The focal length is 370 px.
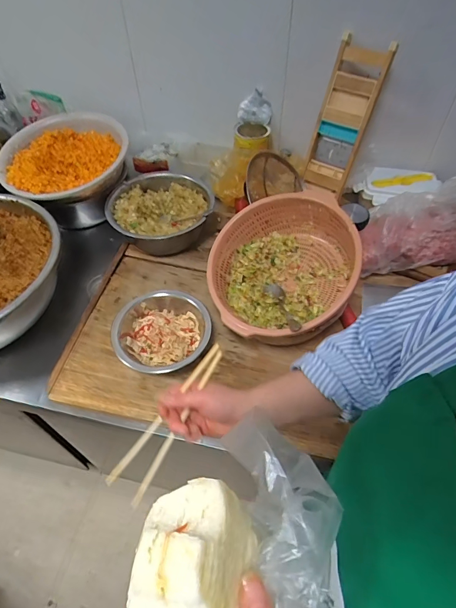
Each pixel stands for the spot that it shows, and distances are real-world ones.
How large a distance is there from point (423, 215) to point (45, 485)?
1.466 metres

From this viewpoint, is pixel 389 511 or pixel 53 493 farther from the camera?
pixel 53 493

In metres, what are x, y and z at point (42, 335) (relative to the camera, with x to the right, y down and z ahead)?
(-0.406, 0.069, 0.802)

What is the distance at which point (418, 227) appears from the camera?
0.763 metres

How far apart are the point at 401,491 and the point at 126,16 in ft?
3.486

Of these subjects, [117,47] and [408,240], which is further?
[117,47]

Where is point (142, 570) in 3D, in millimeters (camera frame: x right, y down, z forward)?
(-43, 135, 186)

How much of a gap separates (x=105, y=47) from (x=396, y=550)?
1216mm

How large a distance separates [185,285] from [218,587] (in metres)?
0.698

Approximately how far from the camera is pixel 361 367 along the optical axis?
44.7 cm

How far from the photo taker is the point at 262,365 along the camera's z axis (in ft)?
2.341

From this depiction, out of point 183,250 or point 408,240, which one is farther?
point 183,250

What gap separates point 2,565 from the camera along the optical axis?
1.181 m

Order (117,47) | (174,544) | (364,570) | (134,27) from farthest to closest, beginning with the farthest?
(117,47) > (134,27) > (364,570) > (174,544)

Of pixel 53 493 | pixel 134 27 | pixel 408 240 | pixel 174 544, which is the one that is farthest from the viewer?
pixel 53 493

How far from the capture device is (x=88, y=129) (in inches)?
40.12

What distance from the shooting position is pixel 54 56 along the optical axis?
109.8 cm

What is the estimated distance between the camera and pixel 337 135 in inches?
34.79

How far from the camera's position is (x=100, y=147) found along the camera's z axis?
98.8 centimetres

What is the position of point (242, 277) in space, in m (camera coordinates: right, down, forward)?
(0.030, -0.055, 0.763)

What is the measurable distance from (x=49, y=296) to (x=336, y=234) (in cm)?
61.1

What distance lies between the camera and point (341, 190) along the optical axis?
950 mm

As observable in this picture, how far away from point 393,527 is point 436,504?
0.110 ft
